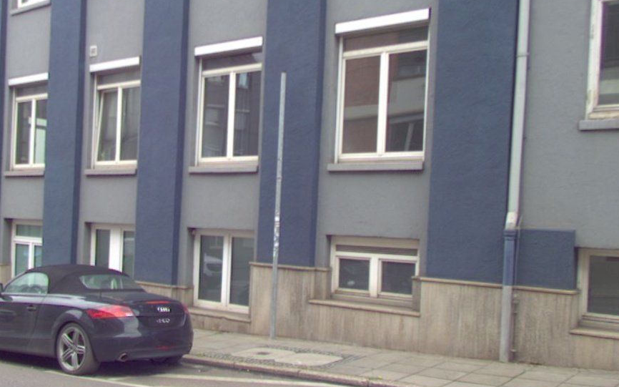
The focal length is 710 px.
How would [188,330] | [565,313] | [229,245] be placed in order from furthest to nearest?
[229,245], [565,313], [188,330]

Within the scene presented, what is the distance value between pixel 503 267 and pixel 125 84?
327 inches

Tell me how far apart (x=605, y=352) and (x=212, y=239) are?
7.15m

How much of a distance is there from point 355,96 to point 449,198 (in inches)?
133

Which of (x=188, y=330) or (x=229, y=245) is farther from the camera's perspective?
(x=229, y=245)

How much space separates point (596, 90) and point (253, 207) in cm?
540

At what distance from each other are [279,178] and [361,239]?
164 centimetres

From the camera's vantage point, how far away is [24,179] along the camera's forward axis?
15810mm

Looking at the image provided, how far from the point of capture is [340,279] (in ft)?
38.0

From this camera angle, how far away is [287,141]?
11.7 meters

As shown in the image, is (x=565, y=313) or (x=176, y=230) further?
(x=176, y=230)

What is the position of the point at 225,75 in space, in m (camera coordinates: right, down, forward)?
(-1.56, -2.09, 13.06)

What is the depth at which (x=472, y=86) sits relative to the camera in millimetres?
10180

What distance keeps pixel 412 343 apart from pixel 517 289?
1.66 meters

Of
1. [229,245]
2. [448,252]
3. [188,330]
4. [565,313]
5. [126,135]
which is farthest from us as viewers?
[126,135]

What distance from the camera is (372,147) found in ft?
44.4

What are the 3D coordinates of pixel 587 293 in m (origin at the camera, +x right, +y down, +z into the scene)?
(3.47, 1.24, 9.72)

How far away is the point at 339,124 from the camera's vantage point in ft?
38.0

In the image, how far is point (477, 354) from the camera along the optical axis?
989 cm

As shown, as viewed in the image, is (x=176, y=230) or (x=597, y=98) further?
(x=176, y=230)

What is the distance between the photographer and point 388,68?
1406 cm

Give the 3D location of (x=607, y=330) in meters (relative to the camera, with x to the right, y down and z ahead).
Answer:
(3.60, 1.64, 9.42)

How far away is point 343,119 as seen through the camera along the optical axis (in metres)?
11.6
